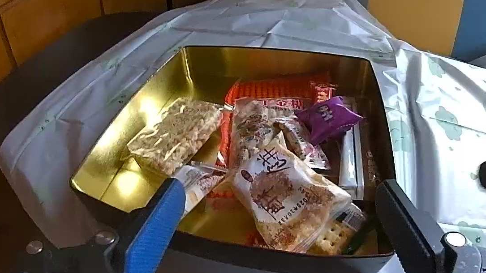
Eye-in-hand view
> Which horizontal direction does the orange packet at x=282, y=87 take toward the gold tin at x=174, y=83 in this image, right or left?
left
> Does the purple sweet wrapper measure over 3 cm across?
yep
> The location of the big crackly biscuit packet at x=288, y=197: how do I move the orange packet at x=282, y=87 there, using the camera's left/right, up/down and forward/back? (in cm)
0.3 right, then 9.2 down, then 17.7 back
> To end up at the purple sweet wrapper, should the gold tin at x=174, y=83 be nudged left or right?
right
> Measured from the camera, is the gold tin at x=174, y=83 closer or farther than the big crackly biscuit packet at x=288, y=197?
farther
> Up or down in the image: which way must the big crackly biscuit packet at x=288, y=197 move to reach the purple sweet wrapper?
up
